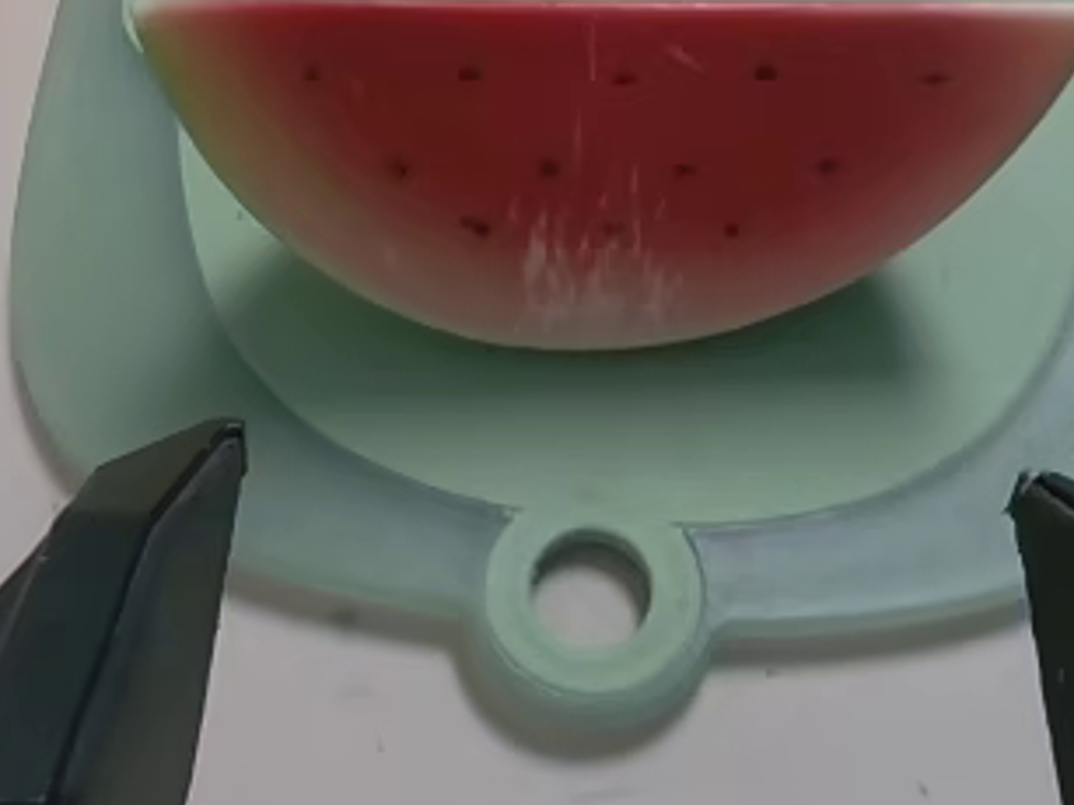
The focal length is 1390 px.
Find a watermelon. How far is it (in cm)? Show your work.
Location: (526, 173)
Edges: (213, 170), (983, 178)
Apparent size = √((983 - 213)² + (178 - 170)²) = 770 px
True size ≈ 11.1 cm
Distance from the camera = focal length × true size / apparent size = 1390 × 11.1 / 770 = 20.0 cm
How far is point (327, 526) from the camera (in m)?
0.232
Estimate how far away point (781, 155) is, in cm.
19.2
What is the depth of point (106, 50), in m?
0.272
